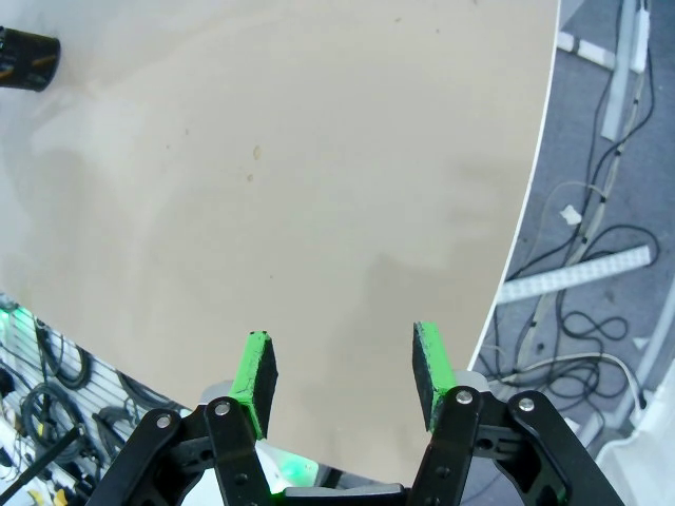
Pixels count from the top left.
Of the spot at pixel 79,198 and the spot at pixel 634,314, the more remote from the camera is the spot at pixel 634,314.
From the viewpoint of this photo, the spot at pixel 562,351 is 1.119m away.
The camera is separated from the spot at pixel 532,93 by 0.254m.
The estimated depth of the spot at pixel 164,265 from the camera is 0.363m.
